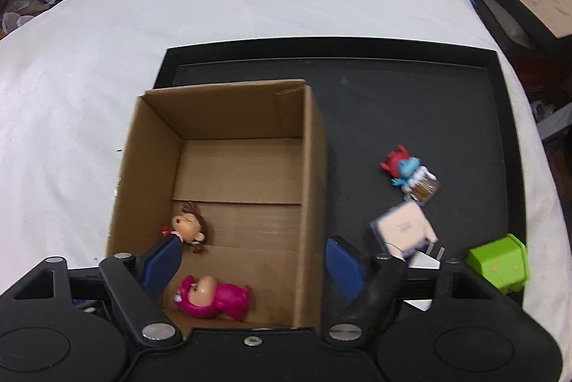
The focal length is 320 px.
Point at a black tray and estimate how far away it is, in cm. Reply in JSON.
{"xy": [434, 99], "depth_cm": 30.5}
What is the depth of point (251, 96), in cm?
25.8
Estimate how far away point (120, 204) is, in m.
0.241
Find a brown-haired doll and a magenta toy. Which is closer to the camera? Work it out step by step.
Brown-haired doll: at (188, 226), depth ≈ 28.2 cm
Magenta toy: at (204, 297), depth ≈ 24.9 cm
Depths: 24.9 < 28.2
Closer: magenta toy
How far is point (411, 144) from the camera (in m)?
0.295
